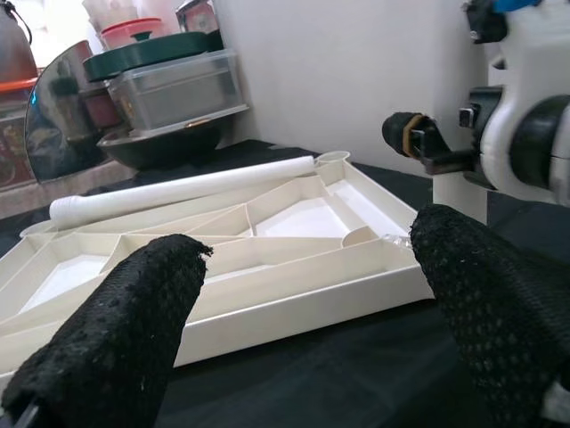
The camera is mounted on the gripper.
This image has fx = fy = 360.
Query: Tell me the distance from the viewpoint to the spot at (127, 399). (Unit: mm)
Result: ~61 millimetres
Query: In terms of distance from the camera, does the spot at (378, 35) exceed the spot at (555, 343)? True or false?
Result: true
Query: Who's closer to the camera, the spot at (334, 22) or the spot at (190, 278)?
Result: the spot at (190, 278)
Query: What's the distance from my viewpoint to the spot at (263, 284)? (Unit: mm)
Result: ~293 millimetres
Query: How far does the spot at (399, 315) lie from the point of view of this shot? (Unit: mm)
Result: ~261 millimetres
